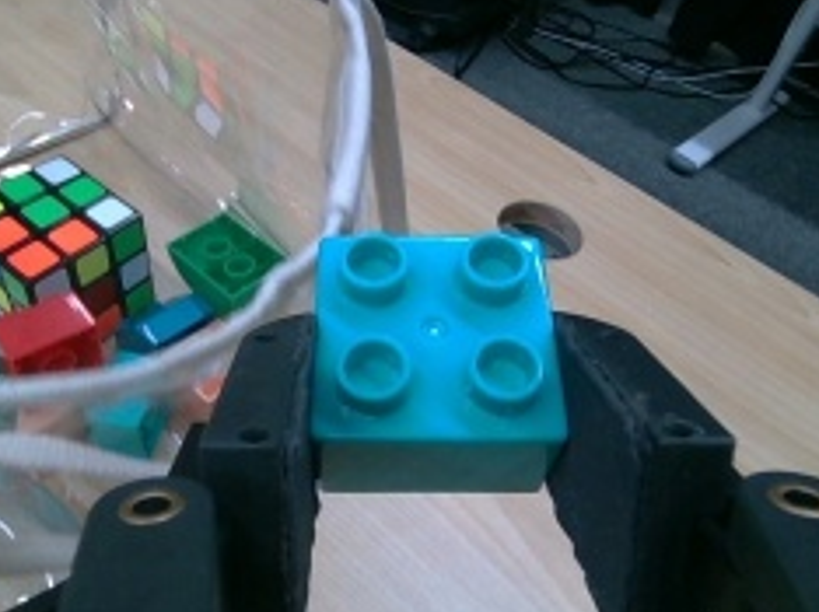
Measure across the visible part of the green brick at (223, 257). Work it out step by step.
Real size ≈ 3.7 cm
Edges: (191, 289), (251, 230)
Size in pixels = √((251 - 191)² + (289 - 230)²) = 84 px
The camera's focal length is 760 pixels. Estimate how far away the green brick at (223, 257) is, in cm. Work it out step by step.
Depth = focal length · real size / size in pixels = 760 · 3.7 / 84 = 33.5 cm
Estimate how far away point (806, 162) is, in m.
1.709
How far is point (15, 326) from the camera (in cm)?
25.8
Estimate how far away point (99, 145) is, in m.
0.420
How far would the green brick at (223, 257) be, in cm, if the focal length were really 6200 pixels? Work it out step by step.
Depth = focal length · real size / size in pixels = 6200 · 3.7 / 84 = 273.1 cm
